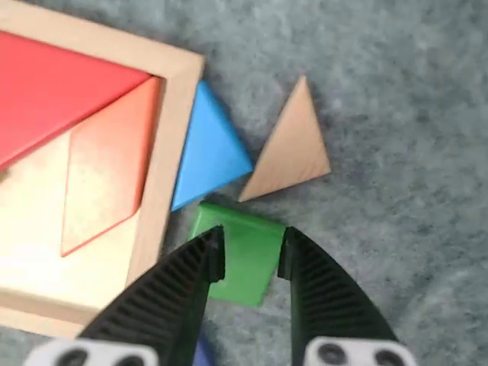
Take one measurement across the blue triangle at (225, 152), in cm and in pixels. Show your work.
True size ≈ 2.3 cm
Edges: (184, 144), (249, 158)
Apparent size = √((249 − 184)² + (158 − 144)²) = 66 px
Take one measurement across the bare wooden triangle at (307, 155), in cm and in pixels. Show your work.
True size ≈ 2.4 cm
Edges: (269, 136), (329, 167)
Apparent size = √((329 − 269)² + (167 − 136)²) = 68 px
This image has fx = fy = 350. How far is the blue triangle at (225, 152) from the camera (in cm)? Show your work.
Distance = focal length × true size / apparent size = 350 × 2.3 / 66 = 12.2 cm
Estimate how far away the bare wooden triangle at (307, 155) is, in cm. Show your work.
Distance = focal length × true size / apparent size = 350 × 2.4 / 68 = 12.4 cm
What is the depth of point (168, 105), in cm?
11.3
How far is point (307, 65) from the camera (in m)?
0.117
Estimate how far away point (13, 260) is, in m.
0.140
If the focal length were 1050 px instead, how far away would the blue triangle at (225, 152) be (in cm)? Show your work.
Distance = focal length × true size / apparent size = 1050 × 2.3 / 66 = 36.6 cm
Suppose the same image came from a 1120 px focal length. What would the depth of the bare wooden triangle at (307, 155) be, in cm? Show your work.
Distance = focal length × true size / apparent size = 1120 × 2.4 / 68 = 39.5 cm
